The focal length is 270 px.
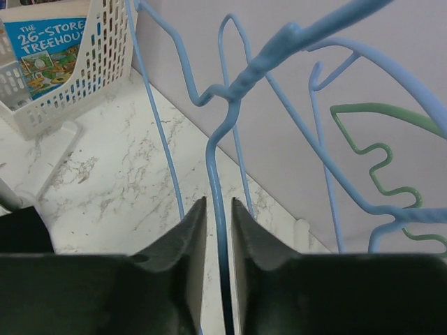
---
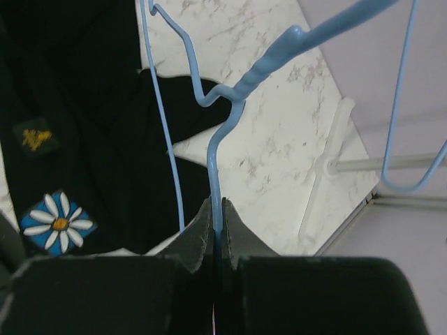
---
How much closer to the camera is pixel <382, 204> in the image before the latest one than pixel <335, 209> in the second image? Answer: 17.8 cm.
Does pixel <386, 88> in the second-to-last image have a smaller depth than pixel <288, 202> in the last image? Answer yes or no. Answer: Yes.
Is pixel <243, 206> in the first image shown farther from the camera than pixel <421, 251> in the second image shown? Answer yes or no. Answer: No.
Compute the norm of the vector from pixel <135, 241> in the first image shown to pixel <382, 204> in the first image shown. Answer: Roughly 45.8 cm.
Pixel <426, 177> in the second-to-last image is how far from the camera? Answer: Roughly 40.4 cm.
